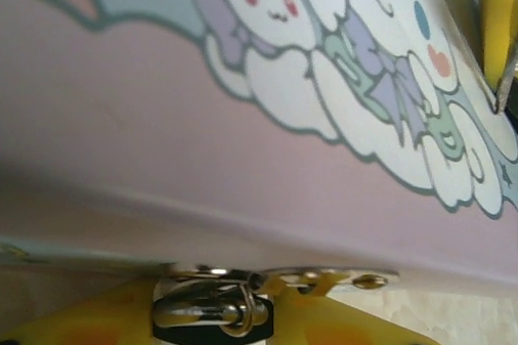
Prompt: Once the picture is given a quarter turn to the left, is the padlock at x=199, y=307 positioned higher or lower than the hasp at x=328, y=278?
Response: Lower

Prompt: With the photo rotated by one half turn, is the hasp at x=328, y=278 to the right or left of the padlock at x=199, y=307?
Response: Left

